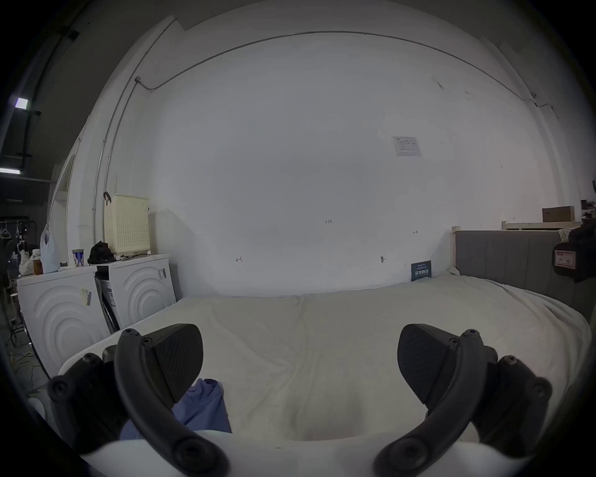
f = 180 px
What distance is the spot at (325, 286) from the camera at?
113.8cm
Find the real distance, not the image one, between the spot at (302, 134) and the spot at (304, 106).
26.3cm
What's the camera's distance to the spot at (304, 106)?
110.9cm
How far is the spot at (334, 169) from where the picture was taken?
111.1cm
If you measured straight from the spot at (286, 208) to the spot at (372, 119) with a ruler, what would you get?
94.7cm
What's the camera depth reading for the spot at (302, 134)?
112.3cm
How distant is the spot at (291, 276) from the spot at (325, 286)?
23.4cm
